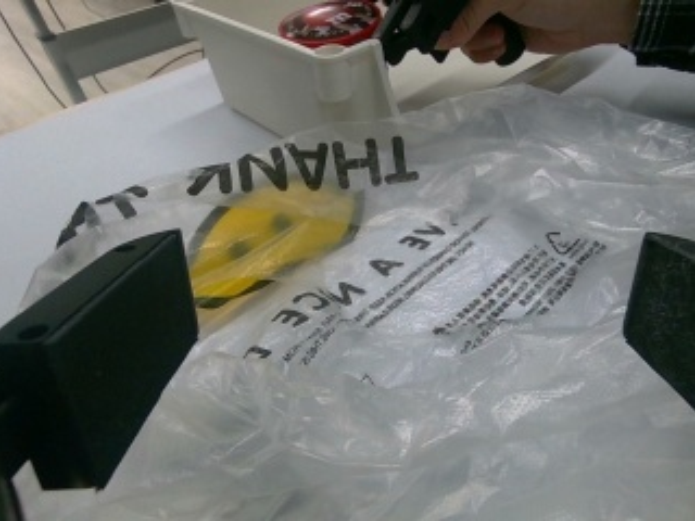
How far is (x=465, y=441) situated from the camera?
0.412 ft

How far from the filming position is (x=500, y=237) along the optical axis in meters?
0.24

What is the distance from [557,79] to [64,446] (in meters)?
0.41

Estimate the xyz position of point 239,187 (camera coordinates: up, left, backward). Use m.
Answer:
(0.036, 0.052, -0.235)

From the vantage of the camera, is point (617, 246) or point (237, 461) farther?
point (617, 246)

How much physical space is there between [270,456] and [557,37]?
0.32m

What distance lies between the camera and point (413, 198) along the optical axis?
0.869ft

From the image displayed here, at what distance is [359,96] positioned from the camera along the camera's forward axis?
0.26 metres

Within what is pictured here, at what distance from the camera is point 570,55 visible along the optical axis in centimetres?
40.6

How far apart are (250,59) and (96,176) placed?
13.6cm

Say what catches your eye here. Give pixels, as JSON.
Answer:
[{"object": "crumpled clear plastic bag", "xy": [526, 326]}]

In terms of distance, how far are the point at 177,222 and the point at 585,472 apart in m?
0.20

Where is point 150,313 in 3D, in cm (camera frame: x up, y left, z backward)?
(-0.9, 3.4, -8.4)

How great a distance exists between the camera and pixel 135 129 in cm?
38.5

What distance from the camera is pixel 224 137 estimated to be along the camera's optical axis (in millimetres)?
359

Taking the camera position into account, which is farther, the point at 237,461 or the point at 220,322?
the point at 220,322

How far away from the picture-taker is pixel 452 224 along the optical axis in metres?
0.25

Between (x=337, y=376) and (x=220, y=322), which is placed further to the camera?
(x=220, y=322)
